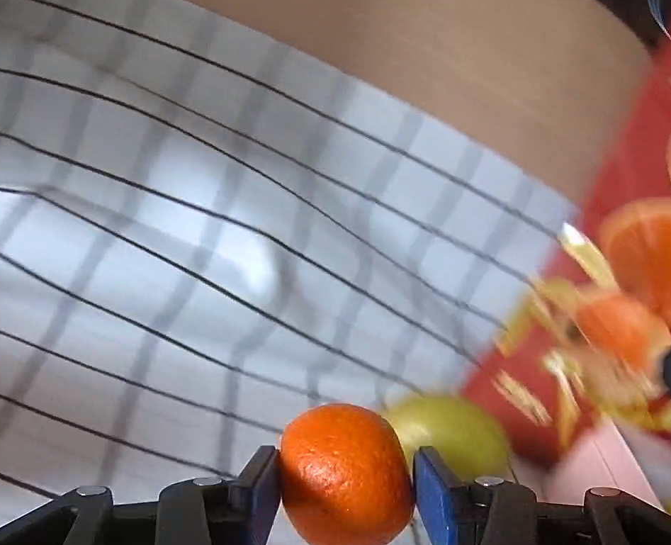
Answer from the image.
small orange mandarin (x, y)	x=345, y=478
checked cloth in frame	YES
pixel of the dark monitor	not in this picture
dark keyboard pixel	can't see any dark keyboard
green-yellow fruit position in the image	x=454, y=436
